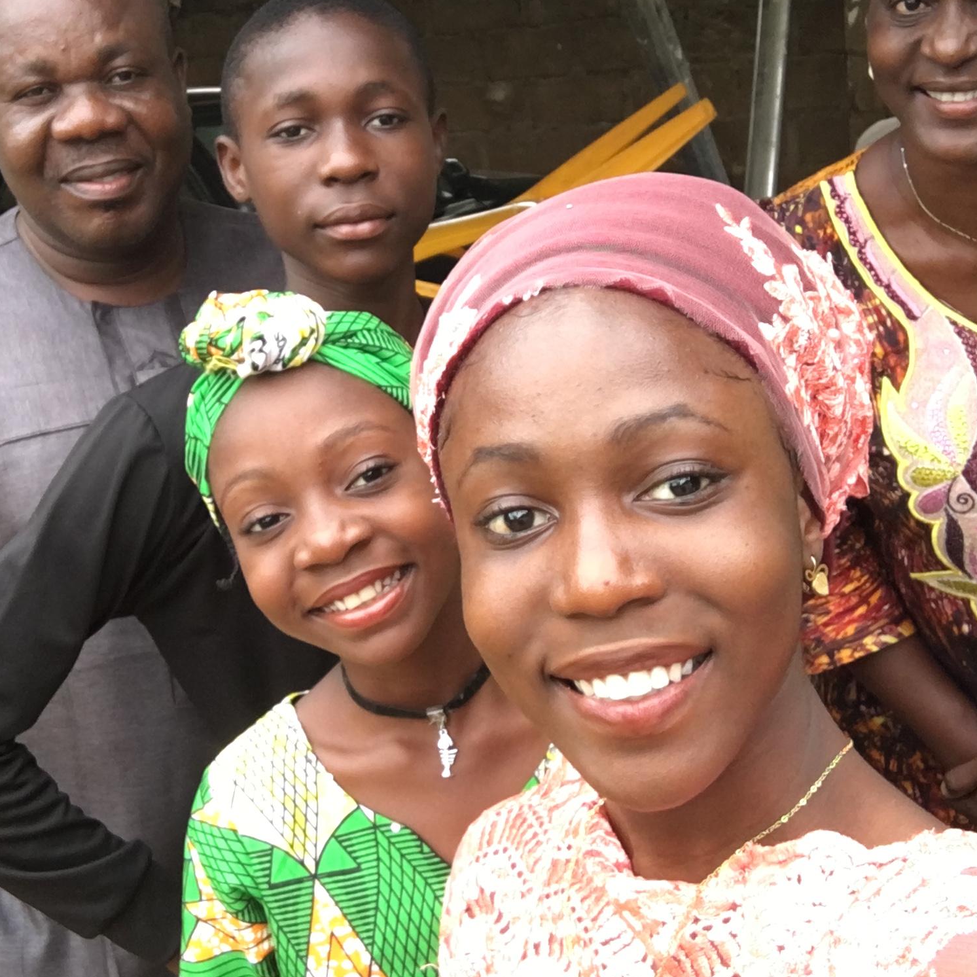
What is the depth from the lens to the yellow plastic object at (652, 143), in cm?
385.0
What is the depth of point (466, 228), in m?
3.652
